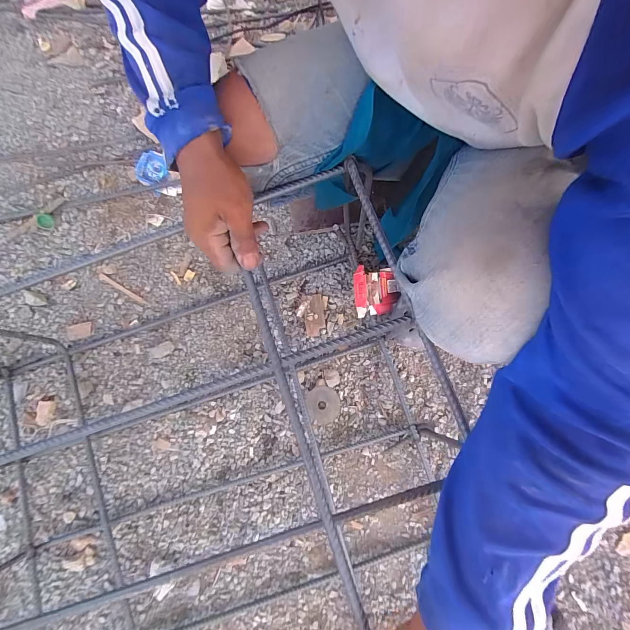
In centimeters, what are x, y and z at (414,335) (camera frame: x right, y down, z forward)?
(16.7, 3.4, 54.7)

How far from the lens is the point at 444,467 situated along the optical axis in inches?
22.40

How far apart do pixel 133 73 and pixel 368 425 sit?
57.5 centimetres

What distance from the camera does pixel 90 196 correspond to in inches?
26.87

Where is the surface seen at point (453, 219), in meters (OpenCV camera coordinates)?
(0.103, -0.072, 0.242)

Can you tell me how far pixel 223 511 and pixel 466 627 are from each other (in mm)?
436

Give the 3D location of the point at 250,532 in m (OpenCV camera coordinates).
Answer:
(-0.108, 0.367, 0.548)

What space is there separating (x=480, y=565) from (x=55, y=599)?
0.674 meters

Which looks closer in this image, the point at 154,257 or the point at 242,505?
the point at 242,505

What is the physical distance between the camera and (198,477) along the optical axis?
56.7 cm

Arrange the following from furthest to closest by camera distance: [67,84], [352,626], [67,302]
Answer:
[67,84]
[67,302]
[352,626]

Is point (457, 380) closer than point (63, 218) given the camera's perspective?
Yes

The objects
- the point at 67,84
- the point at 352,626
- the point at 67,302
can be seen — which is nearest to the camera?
the point at 352,626

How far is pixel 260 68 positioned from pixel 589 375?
37.4 cm

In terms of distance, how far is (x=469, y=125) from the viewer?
0.815 ft

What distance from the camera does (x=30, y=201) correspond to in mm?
683

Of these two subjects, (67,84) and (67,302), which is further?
(67,84)

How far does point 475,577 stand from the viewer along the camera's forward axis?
0.788 feet

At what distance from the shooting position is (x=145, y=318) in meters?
0.631

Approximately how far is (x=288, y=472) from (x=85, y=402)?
389 mm

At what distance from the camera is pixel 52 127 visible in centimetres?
71.7

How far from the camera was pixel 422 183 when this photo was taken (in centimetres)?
43.2

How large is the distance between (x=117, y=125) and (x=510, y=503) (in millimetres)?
931
